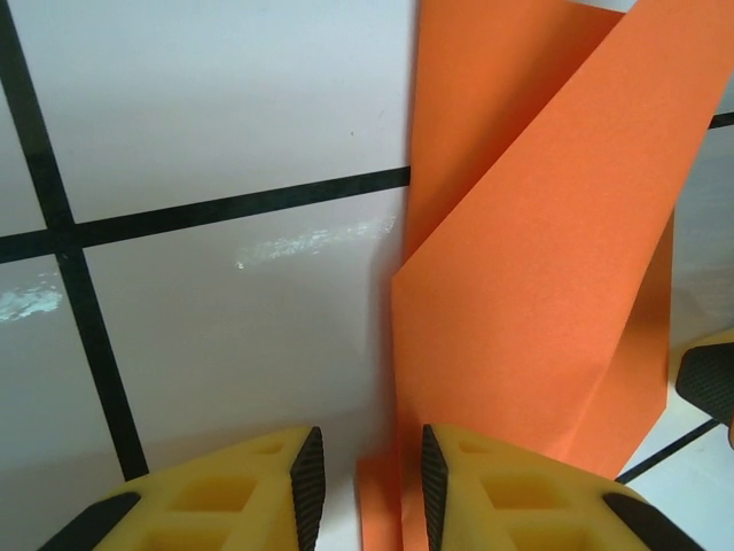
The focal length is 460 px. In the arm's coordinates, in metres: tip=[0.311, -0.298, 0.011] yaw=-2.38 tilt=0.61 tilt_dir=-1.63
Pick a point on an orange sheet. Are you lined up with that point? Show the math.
Orange sheet: at (556, 138)
Spot straight below the gripper: (361, 435)
Gap right in the image ≈ 0.044 m
Gap up in the image ≈ 0.065 m
Image right, in the arm's axes = (cos(yaw), sin(yaw)) = (cos(-2.38), sin(-2.38)) = (-0.724, -0.690)
Image up, in the arm's axes = (-sin(yaw), cos(yaw)) = (0.690, -0.724)
Move = gap right · image right + gap up · image up = 0.044 · (-0.724, -0.690) + 0.065 · (0.690, -0.724) = (0.013, -0.077) m
New position = tip + move = (0.311, -0.298) + (0.013, -0.077) = (0.324, -0.375) m
Distance to move = √(0.013² + (-0.077)²) = 0.078 m
Lined up (within 0.02 m)? 0.078 ≥ 0.02, so no
